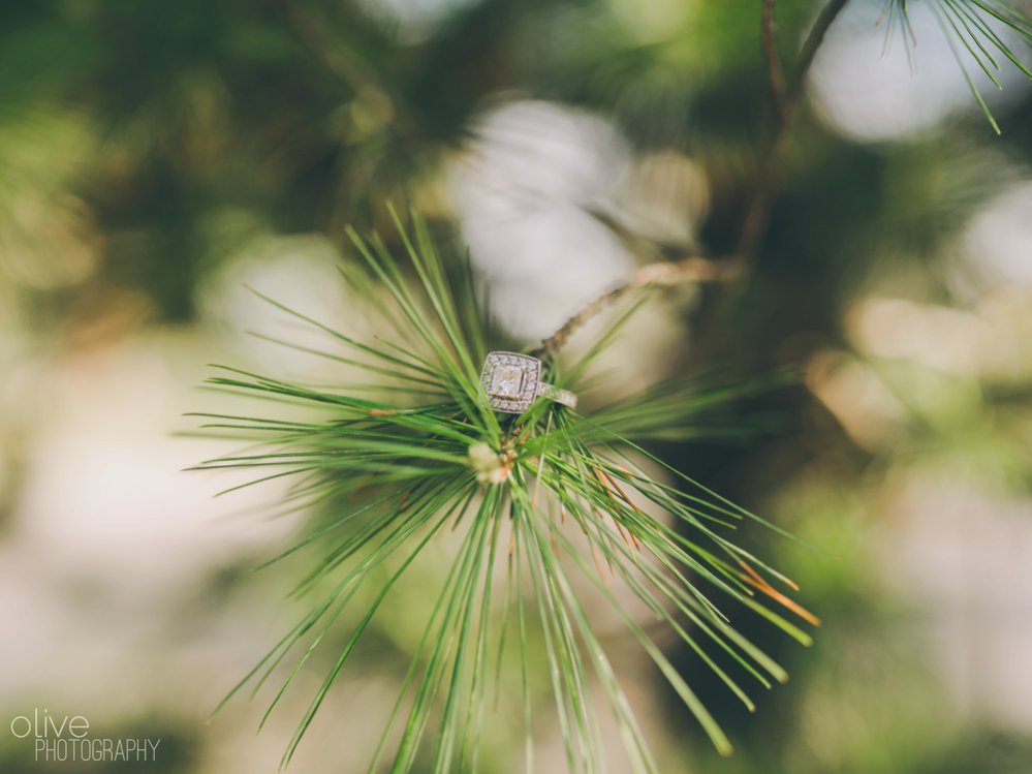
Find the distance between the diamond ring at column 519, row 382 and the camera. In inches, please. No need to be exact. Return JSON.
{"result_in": 5}
